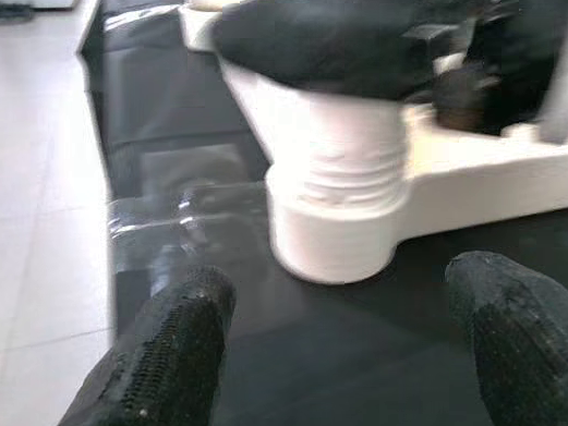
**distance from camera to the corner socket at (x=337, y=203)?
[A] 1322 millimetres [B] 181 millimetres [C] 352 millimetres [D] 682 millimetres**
B

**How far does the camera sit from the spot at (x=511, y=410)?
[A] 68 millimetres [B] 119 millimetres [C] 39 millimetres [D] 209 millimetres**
A

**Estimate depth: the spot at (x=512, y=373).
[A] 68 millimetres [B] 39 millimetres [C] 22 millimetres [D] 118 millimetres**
A

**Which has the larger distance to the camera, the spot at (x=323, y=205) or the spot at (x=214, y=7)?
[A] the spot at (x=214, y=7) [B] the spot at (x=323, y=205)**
A

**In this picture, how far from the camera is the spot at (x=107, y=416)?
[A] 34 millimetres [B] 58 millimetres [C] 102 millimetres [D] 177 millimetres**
B

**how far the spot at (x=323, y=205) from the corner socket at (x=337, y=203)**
6 millimetres

